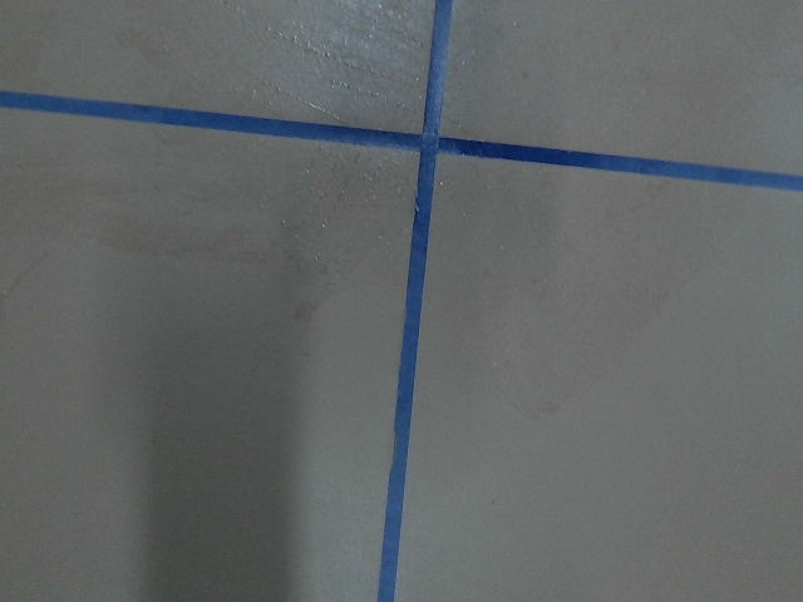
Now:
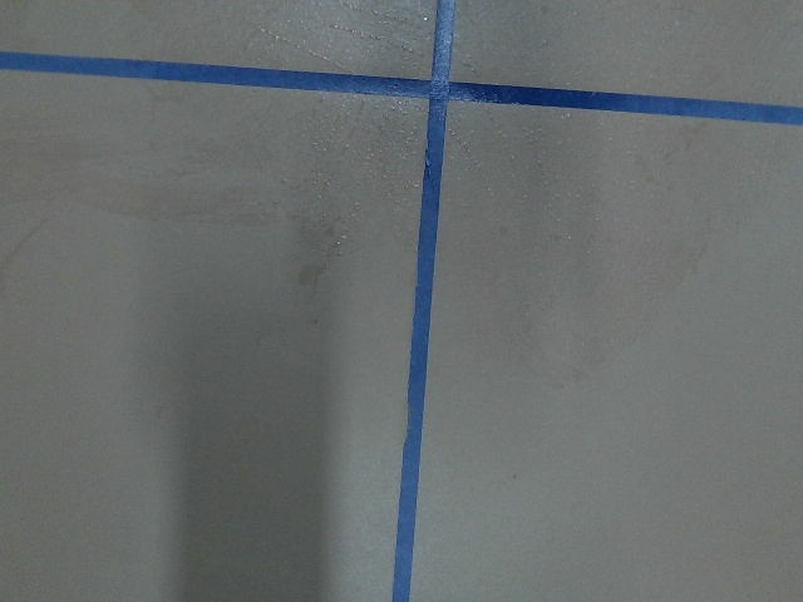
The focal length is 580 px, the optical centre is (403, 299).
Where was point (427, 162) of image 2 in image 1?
[416, 209]
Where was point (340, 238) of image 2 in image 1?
[334, 277]
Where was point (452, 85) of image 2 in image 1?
[441, 140]
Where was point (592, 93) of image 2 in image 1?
[568, 151]
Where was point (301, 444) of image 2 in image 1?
[293, 471]
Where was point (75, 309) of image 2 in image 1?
[77, 339]
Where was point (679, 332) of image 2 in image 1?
[643, 370]
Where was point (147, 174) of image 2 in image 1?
[151, 213]
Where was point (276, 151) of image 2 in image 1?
[276, 194]
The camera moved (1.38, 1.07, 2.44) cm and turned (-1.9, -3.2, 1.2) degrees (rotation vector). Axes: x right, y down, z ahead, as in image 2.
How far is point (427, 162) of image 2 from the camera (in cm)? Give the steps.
In image 1: (416, 209)
Lens distortion: small
Corrected for the turn = (416, 209) rotated by (1.9, 3.2, -1.2) degrees = (447, 188)
Disparity in y = 188 - 162 = 26 px
Pixels from centre = 188 - 299 = -111 px
Depth = (focal length * move down - pixels from centre * move ahead) / disparity = (580 * 1.07 - (-111) * 2.44) / 26 = (620.6 - (-270.84)) / 26 = 891.44 / 26 = 34.3 cm
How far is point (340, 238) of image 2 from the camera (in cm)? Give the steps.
In image 1: (334, 277)
Lens distortion: small
Corrected for the turn = (334, 277) rotated by (1.9, 3.2, -1.2) degrees = (366, 259)
Disparity in x = 366 - 340 = 26 px
Pixels from centre = 366 - 403 = -37 px
Depth = (focal length * move right - pixels from centre * move ahead) / disparity = (580 * 1.38 - (-37) * 2.44) / 26 = (800.4 - (-90.28)) / 26 = 890.68 / 26 = 34.3 cm
